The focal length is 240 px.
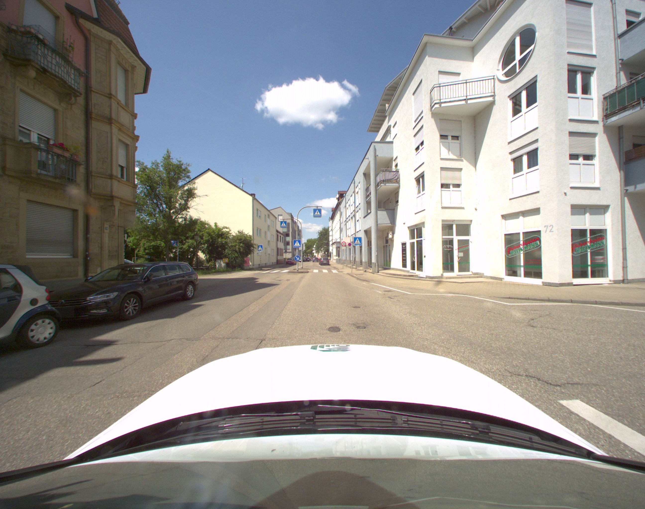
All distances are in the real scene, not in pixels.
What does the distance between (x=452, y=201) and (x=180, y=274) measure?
14092mm

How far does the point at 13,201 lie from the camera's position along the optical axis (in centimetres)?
725

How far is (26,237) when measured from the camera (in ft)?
24.7

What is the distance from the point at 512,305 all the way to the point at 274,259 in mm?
43643

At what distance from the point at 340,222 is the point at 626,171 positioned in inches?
1389

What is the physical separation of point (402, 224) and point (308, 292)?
34.4 ft

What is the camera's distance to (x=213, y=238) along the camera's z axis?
91.8 feet

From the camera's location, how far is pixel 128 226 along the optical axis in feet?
37.4

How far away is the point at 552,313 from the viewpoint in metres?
6.12

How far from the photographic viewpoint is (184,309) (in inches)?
298

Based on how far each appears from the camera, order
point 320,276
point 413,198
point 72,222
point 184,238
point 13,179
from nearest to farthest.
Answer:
point 13,179, point 72,222, point 413,198, point 320,276, point 184,238

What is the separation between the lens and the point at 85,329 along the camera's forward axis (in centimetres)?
560

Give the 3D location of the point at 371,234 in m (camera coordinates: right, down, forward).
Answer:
(4.37, -1.83, 23.77)

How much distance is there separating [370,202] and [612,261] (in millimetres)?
16538

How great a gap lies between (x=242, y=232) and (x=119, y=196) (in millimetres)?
20591

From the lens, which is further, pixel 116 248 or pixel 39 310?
pixel 116 248

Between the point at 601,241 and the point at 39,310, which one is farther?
the point at 601,241

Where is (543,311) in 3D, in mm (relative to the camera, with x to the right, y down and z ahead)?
(5662, 1512, 6325)

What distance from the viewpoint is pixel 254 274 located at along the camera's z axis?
24917 mm

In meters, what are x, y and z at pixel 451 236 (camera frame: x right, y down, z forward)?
(7.15, -0.91, 13.87)

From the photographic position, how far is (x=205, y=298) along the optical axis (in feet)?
31.3

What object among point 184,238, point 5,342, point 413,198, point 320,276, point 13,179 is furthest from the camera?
point 184,238

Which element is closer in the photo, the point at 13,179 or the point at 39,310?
the point at 39,310
